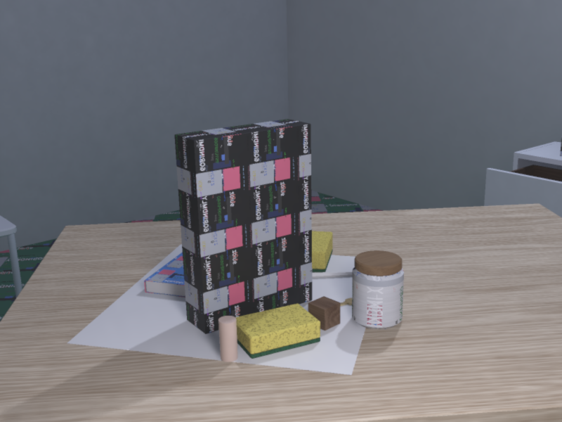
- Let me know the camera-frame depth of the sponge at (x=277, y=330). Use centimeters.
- 93.1 centimeters.
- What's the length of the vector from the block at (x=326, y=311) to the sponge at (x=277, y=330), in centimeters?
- 9.4 centimeters.
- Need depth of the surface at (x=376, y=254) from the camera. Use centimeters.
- 101.5 centimeters.
